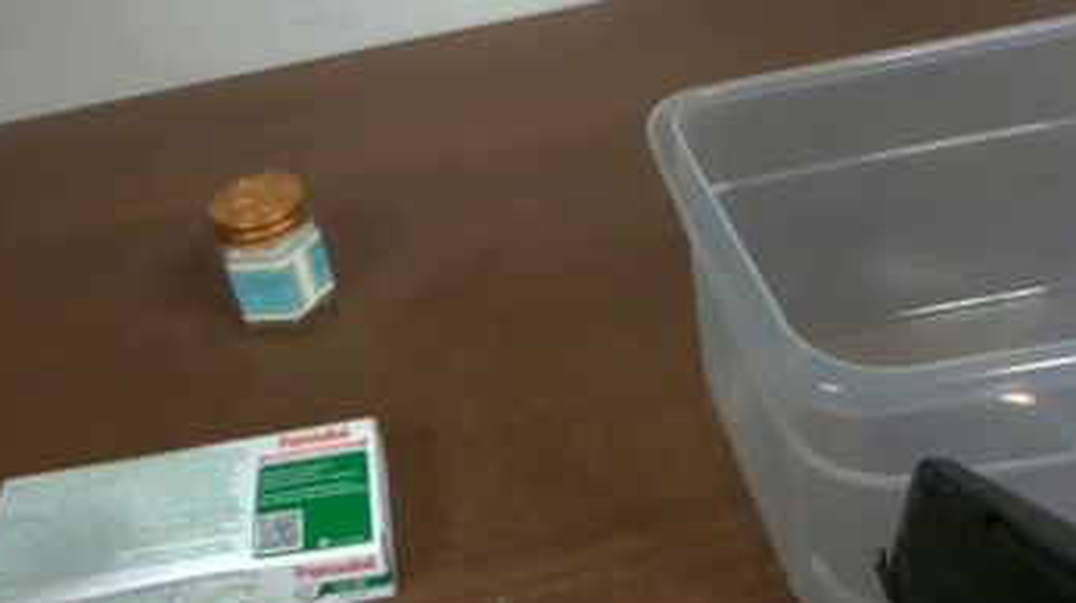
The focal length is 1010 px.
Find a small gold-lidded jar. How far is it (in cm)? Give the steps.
Position in the image: (265, 225)
Edges: (251, 178), (294, 321)
Size in pixels = sqrt((294 - 251)**2 + (321 - 178)**2) = 149 px
Physical size ~ 5.9 cm
Depth = focal length * physical size / size in pixels = 1010 * 5.9 / 149 = 40.0 cm
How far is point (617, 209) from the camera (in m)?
0.435
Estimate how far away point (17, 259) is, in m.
0.495
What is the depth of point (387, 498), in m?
0.298
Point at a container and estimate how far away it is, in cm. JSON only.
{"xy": [1046, 228], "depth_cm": 32.5}
